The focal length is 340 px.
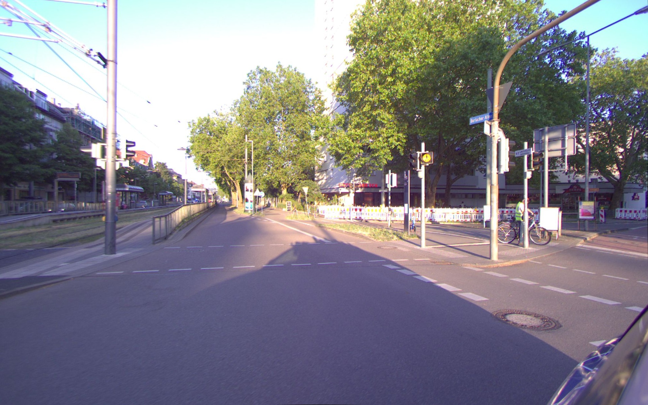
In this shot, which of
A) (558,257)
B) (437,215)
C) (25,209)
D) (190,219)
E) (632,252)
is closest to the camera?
(558,257)

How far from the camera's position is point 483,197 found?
49.9m

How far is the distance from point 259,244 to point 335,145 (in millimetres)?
19874

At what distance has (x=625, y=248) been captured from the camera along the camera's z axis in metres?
11.2

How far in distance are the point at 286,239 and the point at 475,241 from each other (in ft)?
23.7

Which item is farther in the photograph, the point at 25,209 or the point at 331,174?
the point at 331,174

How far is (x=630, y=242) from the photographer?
12945mm

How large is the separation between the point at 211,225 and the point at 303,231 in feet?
23.1

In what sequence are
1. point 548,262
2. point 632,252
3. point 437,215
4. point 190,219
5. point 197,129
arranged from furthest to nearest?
1. point 197,129
2. point 437,215
3. point 190,219
4. point 632,252
5. point 548,262

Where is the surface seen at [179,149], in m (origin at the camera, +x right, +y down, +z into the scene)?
(-9.12, -3.05, 21.73)

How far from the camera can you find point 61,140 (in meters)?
51.1

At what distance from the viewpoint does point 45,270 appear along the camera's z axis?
720 cm

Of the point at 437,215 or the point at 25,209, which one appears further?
the point at 437,215

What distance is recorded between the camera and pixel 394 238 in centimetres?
1363

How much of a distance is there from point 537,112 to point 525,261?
1683 centimetres

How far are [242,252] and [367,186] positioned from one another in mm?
34006

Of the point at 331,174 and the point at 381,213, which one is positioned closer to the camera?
the point at 381,213

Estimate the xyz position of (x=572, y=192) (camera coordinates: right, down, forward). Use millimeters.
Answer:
(35660, -894, 47269)

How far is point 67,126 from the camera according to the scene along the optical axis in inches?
2066

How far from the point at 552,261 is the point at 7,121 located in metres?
47.6

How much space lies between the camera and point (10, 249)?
10180 mm

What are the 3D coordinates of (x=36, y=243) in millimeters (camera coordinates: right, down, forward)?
(-9861, 1500, 11674)

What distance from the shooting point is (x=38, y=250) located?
1017cm
